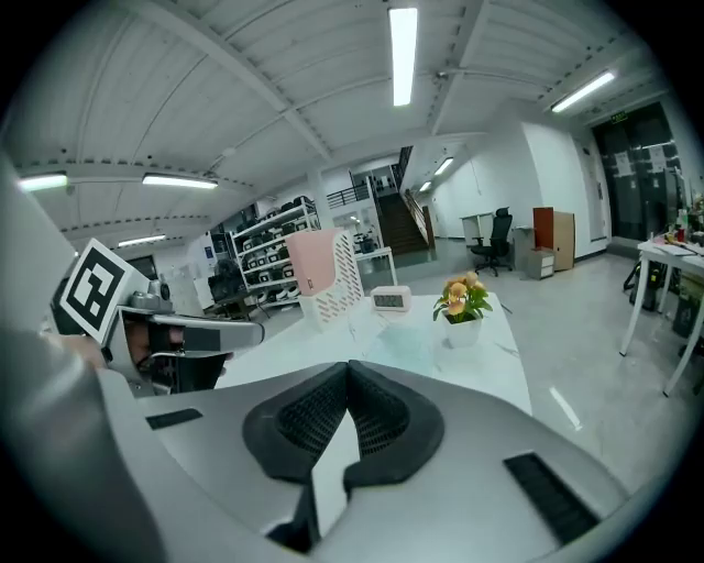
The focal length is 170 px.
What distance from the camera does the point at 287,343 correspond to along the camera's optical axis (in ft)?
1.638

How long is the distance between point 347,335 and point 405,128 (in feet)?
11.941

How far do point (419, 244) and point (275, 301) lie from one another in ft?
13.040

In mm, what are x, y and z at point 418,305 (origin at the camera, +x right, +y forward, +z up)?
(234, 535, -89)

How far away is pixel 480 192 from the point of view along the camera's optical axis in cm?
291.3

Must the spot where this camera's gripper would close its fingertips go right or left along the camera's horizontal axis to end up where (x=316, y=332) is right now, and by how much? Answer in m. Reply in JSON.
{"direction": "left", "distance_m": 0.104}

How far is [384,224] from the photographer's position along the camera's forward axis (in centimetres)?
459.8

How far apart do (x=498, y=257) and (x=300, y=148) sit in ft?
13.059

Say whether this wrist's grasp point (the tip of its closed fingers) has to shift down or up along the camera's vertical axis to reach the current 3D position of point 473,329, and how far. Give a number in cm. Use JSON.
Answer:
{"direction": "down", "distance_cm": 4.4}

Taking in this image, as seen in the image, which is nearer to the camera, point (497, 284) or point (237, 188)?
point (497, 284)

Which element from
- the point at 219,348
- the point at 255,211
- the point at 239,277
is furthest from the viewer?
the point at 255,211

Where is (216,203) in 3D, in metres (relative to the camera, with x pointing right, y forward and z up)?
(-3.159, 3.119, 1.780)

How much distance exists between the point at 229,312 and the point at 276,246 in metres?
1.644

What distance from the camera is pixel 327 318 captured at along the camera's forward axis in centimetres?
53.8

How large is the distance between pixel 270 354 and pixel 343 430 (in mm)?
347

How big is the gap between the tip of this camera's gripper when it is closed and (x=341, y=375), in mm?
14

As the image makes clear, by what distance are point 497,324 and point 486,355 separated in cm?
11.6

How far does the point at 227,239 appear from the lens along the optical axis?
4.367 metres

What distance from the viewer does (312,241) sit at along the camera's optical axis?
515 mm

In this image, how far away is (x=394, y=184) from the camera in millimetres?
4259

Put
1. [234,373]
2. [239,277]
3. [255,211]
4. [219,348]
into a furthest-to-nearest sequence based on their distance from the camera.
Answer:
[255,211], [239,277], [234,373], [219,348]

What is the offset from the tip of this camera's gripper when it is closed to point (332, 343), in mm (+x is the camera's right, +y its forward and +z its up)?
(-40, 342, -129)

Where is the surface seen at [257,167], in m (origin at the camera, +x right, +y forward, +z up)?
(-1.725, 2.560, 2.103)

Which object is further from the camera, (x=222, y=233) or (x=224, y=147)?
(x=222, y=233)

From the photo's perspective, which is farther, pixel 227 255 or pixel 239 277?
pixel 227 255

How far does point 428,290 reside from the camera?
2318 mm

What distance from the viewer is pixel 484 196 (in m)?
2.800
